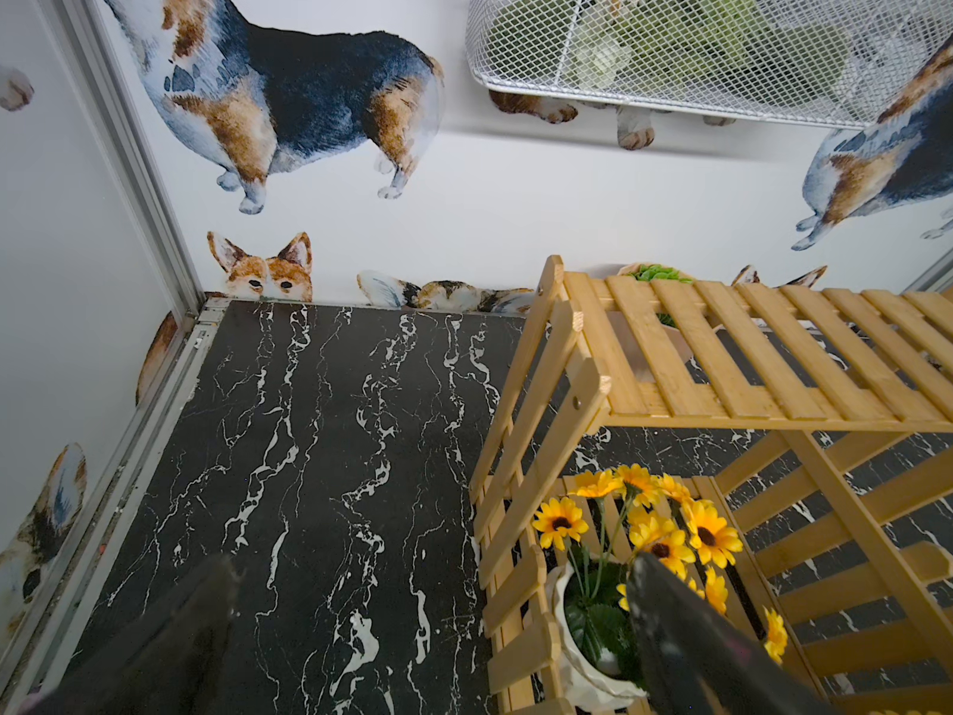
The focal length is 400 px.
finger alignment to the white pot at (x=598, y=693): 10.8 cm right, then 21.8 cm down
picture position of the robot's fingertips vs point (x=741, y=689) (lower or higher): Higher
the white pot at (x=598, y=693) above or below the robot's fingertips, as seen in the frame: Below
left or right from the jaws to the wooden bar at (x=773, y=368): Right
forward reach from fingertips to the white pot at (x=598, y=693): 7.5 cm
